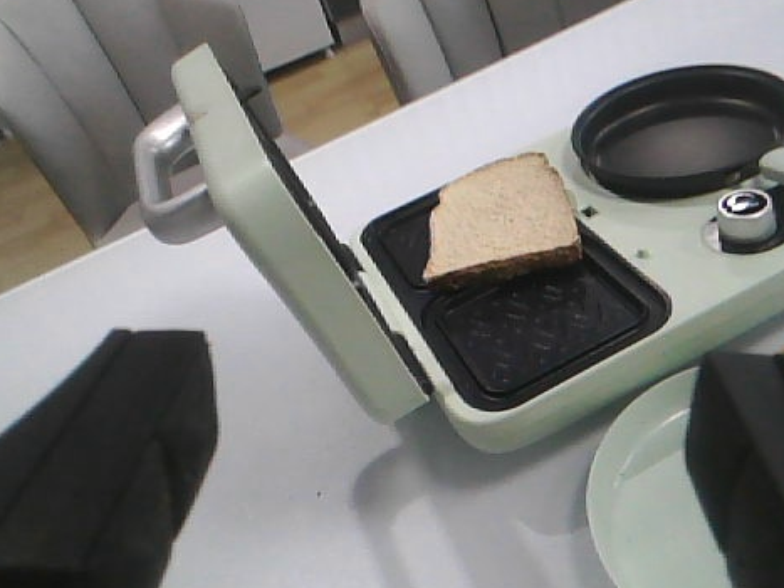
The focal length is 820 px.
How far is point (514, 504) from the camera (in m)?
0.465
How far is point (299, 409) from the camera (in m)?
0.581
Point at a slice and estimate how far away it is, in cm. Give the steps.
Position in the image: (504, 222)
Edge pixels: (431, 236), (570, 203)
Size in the image = sqrt((570 - 431)^2 + (236 - 203)^2) = 143 px
Actual size: about 10.0 cm
Distance = focal length * actual size / size in the image = 820 * 10.0 / 143 = 57.3 cm
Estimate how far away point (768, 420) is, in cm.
9.2
